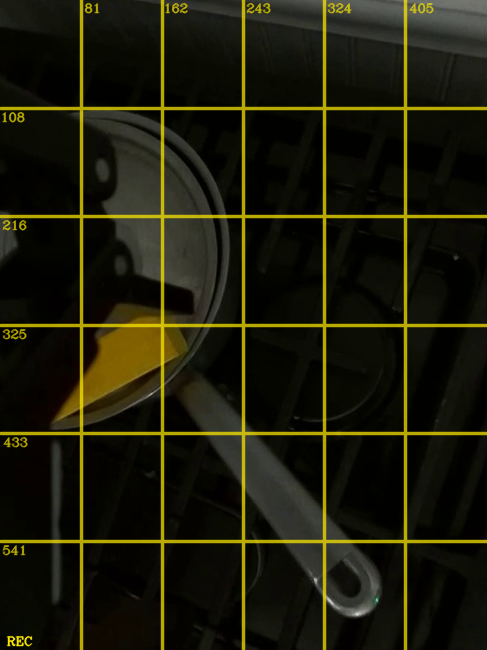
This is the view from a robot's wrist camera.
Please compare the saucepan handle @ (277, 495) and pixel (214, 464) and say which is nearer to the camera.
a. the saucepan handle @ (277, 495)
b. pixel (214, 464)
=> a.
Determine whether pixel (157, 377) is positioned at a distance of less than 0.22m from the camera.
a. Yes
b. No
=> b.
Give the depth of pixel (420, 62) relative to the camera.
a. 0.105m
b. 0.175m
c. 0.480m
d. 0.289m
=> c.
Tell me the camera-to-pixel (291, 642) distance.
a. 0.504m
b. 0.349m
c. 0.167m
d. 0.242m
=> b.
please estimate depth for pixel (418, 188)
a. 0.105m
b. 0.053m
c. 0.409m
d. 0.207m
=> c.
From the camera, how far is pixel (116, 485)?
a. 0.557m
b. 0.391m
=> b.
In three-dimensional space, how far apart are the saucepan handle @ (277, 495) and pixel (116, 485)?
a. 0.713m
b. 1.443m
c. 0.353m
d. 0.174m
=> d.
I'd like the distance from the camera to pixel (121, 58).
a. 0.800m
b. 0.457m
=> b.
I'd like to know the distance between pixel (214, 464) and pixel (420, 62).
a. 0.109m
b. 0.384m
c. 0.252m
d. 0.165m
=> b.
